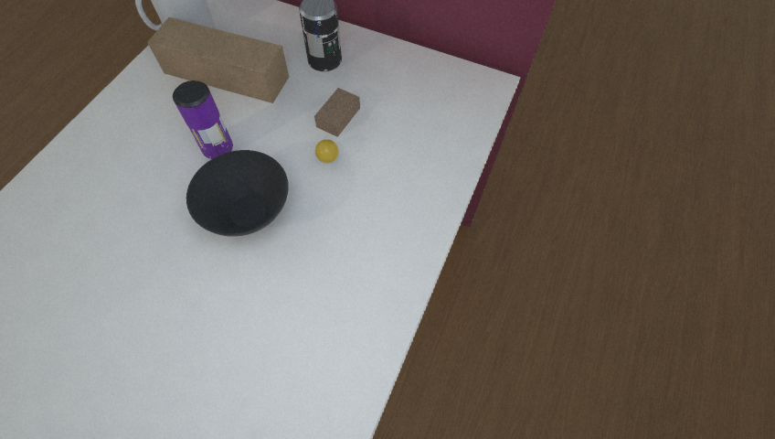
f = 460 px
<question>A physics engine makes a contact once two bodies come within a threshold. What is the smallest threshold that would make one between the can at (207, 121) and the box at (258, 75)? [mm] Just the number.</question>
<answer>97</answer>
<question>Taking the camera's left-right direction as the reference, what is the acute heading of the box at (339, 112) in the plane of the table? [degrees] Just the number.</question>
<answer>61</answer>
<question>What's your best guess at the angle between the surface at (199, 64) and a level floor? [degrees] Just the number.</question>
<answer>90</answer>
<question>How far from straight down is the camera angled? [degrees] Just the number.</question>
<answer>29</answer>
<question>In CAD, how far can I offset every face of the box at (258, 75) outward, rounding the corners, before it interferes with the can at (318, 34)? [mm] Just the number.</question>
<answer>46</answer>
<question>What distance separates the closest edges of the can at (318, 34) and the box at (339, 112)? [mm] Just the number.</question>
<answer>71</answer>
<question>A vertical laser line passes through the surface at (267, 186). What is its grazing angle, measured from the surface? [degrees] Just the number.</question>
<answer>41</answer>
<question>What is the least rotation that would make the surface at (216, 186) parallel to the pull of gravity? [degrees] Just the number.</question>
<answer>38</answer>
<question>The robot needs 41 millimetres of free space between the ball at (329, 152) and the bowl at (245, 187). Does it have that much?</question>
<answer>Yes.</answer>
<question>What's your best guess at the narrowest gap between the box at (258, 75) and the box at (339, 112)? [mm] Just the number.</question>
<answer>99</answer>
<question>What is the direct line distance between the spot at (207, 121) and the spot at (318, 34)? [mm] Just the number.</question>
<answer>255</answer>
